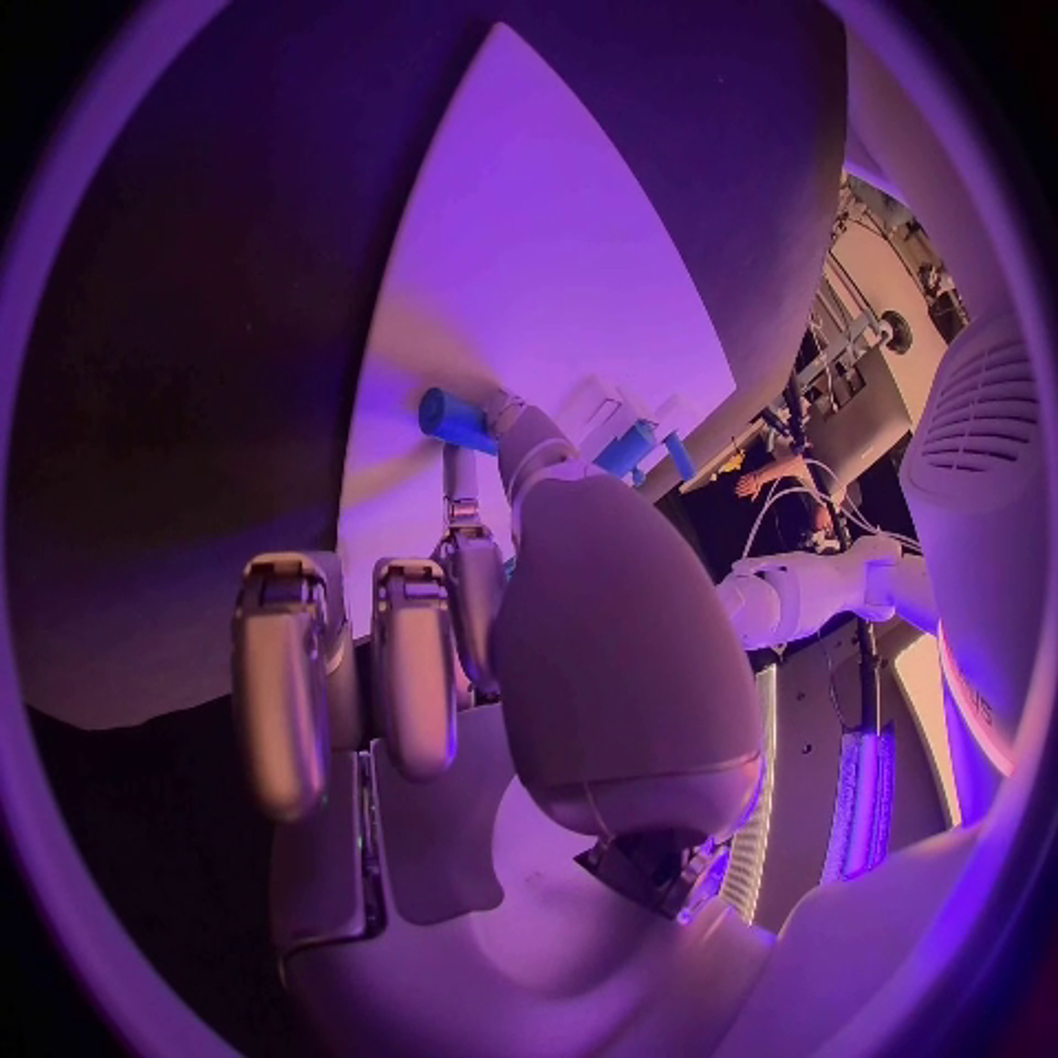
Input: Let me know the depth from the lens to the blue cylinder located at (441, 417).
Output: The camera is 3.9 inches from the blue cylinder located at (441, 417).
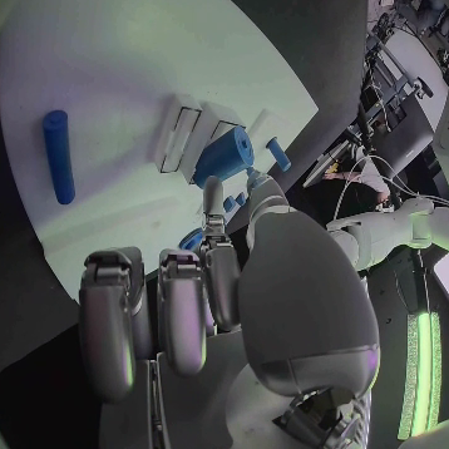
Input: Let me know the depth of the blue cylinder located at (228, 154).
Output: The camera is 5.5 inches from the blue cylinder located at (228, 154).
